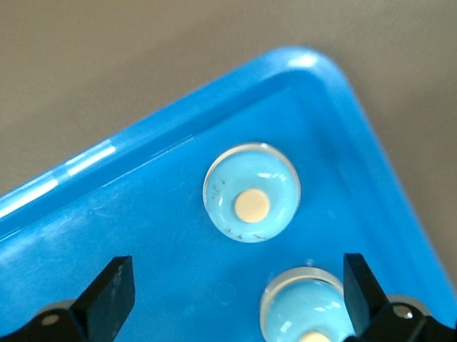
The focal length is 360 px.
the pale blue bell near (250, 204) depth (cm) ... 20.9
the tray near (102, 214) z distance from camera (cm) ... 24.8
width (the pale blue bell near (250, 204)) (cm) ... 6.0
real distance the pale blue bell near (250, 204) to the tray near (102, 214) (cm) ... 11.3
